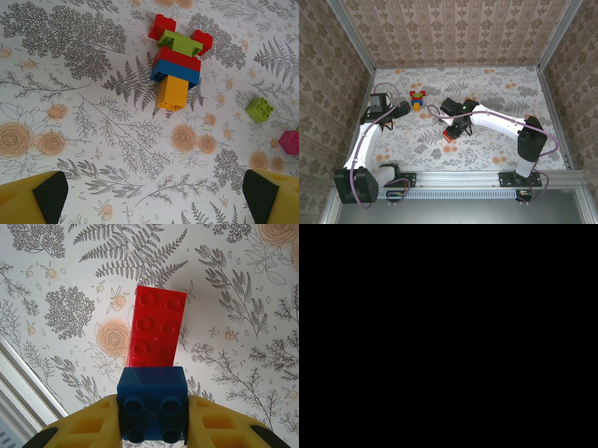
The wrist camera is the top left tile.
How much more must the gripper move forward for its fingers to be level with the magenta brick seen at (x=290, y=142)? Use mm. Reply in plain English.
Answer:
In the gripper's forward direction, the gap from the tips to the magenta brick seen at (x=290, y=142) measures 189 mm.
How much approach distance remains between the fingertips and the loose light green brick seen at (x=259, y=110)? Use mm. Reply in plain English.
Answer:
The remaining forward travel before the fingers are even with the loose light green brick seen at (x=259, y=110) is 201 mm.
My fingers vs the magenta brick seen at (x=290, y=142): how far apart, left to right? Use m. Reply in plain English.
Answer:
With respect to the gripper tips, the lateral displacement of the magenta brick seen at (x=290, y=142) is 0.240 m right.
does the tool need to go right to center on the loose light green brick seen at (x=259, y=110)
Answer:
yes
